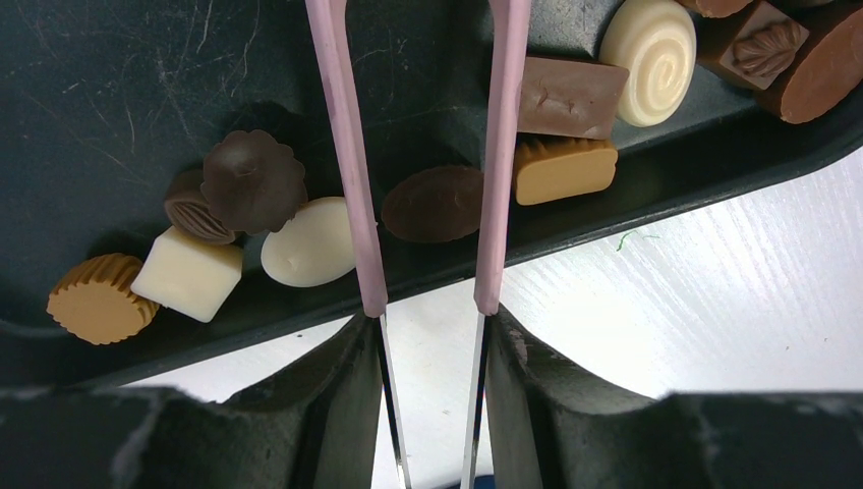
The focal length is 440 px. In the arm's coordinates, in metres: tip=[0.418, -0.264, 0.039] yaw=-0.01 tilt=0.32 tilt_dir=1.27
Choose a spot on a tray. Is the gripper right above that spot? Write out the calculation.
Tray: at (135, 76)
Where the gripper would land: (432, 298)
Gap right in the picture ≈ -0.081 m
Gap up in the picture ≈ 0.071 m
Picture right, in the arm's axes = (cos(yaw), sin(yaw)) = (cos(-0.01), sin(-0.01)) = (1.000, -0.010)
Picture up, in the arm's axes = (-sin(yaw), cos(yaw)) = (0.010, 1.000)
Move = gap right · picture right + gap up · picture up = -0.081 · (1.000, -0.010) + 0.071 · (0.010, 1.000) = (-0.080, 0.072) m
Target = tip + move = (0.418, -0.264) + (-0.080, 0.072) = (0.338, -0.192) m
Length of the move = √((-0.080)² + 0.072²) = 0.108 m
Lined up (within 0.02 m)? 0.108 ≥ 0.02, so no
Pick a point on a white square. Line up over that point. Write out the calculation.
White square: at (189, 274)
Where the gripper would land: (432, 298)
Gap right in the picture ≈ -0.078 m
Gap up in the picture ≈ 0.013 m
Picture right, in the arm's axes = (cos(yaw), sin(yaw)) = (cos(-0.01), sin(-0.01)) = (1.000, -0.010)
Picture up, in the arm's axes = (-sin(yaw), cos(yaw)) = (0.010, 1.000)
Move = gap right · picture right + gap up · picture up = -0.078 · (1.000, -0.010) + 0.013 · (0.010, 1.000) = (-0.078, 0.014) m
Target = tip + move = (0.418, -0.264) + (-0.078, 0.014) = (0.340, -0.250) m
Length of the move = √((-0.078)² + 0.014²) = 0.079 m
Lined up to begin with (within 0.02 m)? 0.079 ≥ 0.02, so no
